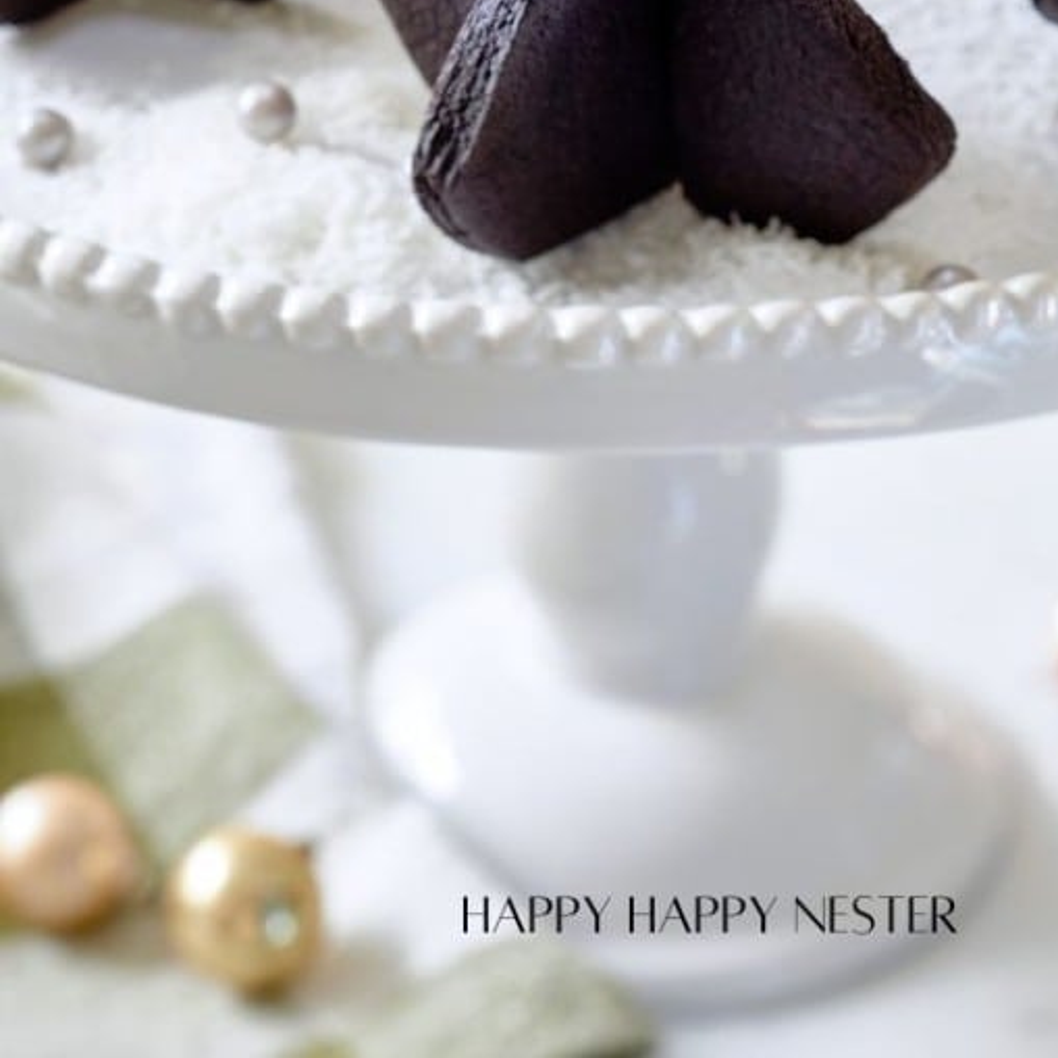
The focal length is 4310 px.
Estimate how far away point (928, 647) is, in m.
0.69
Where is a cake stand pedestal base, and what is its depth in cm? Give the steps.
Position in the image: (691, 741)
Edge pixels: (454, 595), (959, 919)
Apparent size = √((959 - 454)² + (919 - 595)²) = 600 px
True size ≈ 9.1 cm
Distance = focal length × true size / apparent size = 4310 × 9.1 / 600 = 65.4 cm
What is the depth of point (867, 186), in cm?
50.0
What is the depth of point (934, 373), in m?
0.48
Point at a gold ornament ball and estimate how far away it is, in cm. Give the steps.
Position in the image: (246, 909)
Edge pixels: (198, 840), (292, 982)
Apparent size = √((292 - 198)² + (982 - 840)²) = 170 px
True size ≈ 2.4 cm
Distance = focal length × true size / apparent size = 4310 × 2.4 / 170 = 60.8 cm
